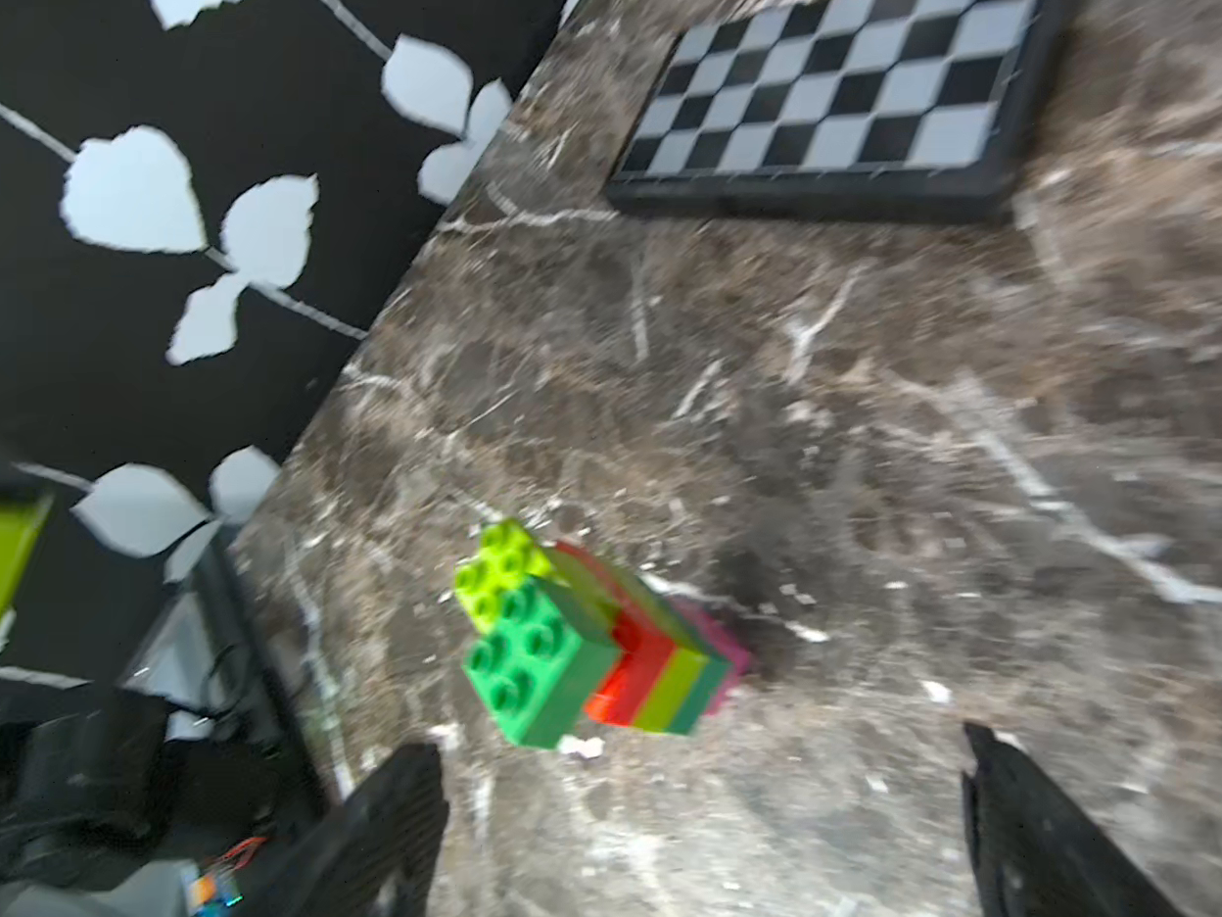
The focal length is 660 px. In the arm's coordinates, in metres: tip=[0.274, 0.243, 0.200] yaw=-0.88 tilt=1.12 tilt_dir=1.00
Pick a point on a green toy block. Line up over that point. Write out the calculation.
Green toy block: at (601, 651)
Where the gripper would land: (986, 815)
Error right in the image ≈ -0.068 m
Error up in the image ≈ 0.034 m
Image right, in the arm's axes = (cos(yaw), sin(yaw)) = (cos(-0.88), sin(-0.88)) = (0.637, -0.771)
Image up, in the arm's axes = (-sin(yaw), cos(yaw)) = (0.771, 0.637)
Move = error right * image right + error up * image up = -0.068 * (0.637, -0.771) + 0.034 * (0.771, 0.637) = (-0.017, 0.074) m
New position = tip + move = (0.274, 0.243) + (-0.017, 0.074) = (0.257, 0.317) m
Length of the move = sqrt((-0.017)^2 + 0.074^2) = 0.076 m
Lined up before moving (within 0.02 m)? 0.076 >= 0.02, so no
